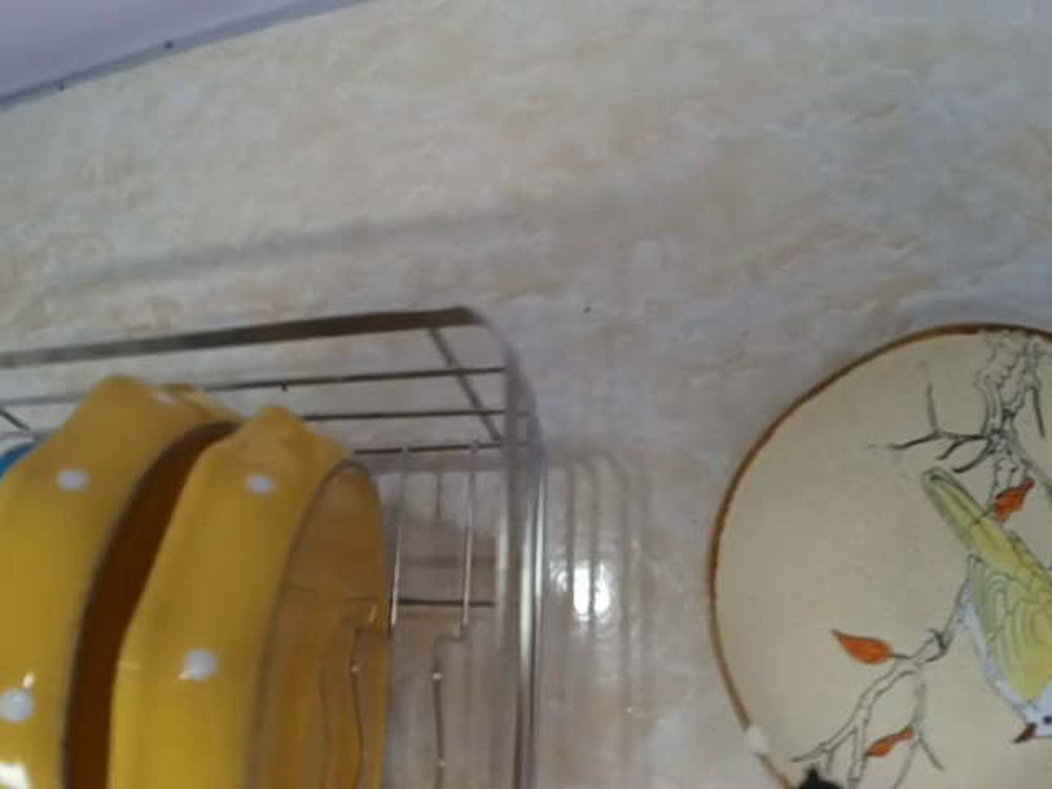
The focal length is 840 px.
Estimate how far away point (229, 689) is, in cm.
15.5
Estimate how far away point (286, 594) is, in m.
0.179
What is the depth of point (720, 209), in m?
0.365
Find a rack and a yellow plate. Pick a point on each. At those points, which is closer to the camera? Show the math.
Rack: at (424, 395), depth: about 37.5 cm
Yellow plate: at (188, 691), depth: about 15.0 cm
Depths: 15.0 < 37.5
Closer to the camera: yellow plate
